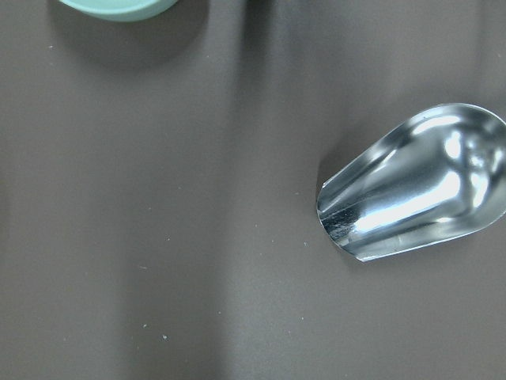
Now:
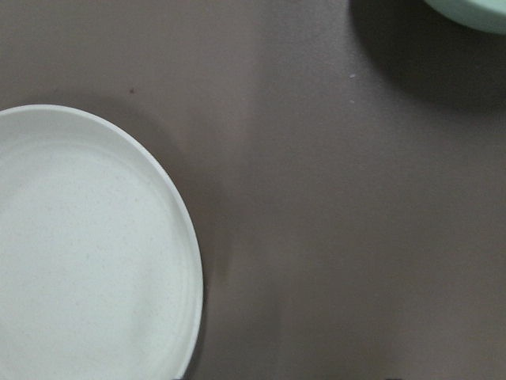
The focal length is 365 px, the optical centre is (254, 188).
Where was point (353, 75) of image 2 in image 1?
[50, 42]
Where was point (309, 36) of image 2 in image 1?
[20, 15]
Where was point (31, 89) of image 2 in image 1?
out of view
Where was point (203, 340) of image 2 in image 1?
out of view
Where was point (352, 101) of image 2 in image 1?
[50, 60]
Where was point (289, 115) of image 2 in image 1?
[9, 69]
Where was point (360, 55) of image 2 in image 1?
[54, 29]
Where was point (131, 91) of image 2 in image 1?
out of view
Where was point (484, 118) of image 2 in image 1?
[131, 71]
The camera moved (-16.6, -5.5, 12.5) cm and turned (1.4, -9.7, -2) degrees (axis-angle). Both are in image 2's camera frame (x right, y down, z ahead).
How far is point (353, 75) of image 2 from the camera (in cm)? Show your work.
In image 1: (50, 42)
Lens distortion: small
Without the rotation = (50, 42) rotated by (-1.4, 9.7, 2) degrees = (131, 57)
Shift in x = 131 − 353 = -222 px
Pixels from centre = 131 − 254 = -123 px
Depth = (focal length × move right − pixels from centre × move ahead) / shift = (365 × (-16.6) − (-123) × 12.5) / (-222) = (-6059 − (-1537.5)) / (-222) = -4521.5 / (-222) = 20.4 cm
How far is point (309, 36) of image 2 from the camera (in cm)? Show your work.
In image 1: (20, 15)
Lens distortion: small
Without the rotation = (20, 15) rotated by (-1.4, 9.7, 2) degrees = (106, 33)
Shift in x = 106 − 309 = -203 px
Pixels from centre = 106 − 254 = -148 px
Depth = (focal length × move right − pixels from centre × move ahead) / shift = (365 × (-16.6) − (-148) × 12.5) / (-203) = (-6059 − (-1850)) / (-203) = -4209 / (-203) = 20.7 cm
